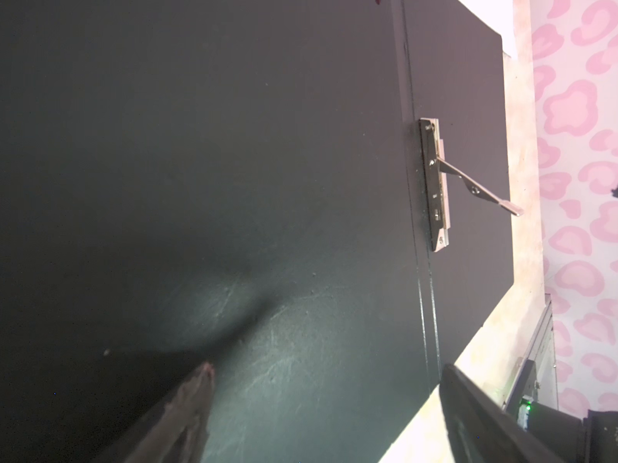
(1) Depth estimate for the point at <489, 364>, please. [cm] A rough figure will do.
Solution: roughly 28 cm
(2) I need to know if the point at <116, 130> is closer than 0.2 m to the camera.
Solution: yes
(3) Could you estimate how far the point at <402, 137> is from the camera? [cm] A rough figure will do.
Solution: roughly 16 cm
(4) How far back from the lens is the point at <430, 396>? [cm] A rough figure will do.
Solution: roughly 19 cm
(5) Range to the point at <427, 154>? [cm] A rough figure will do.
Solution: roughly 18 cm
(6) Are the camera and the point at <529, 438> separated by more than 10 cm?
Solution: no
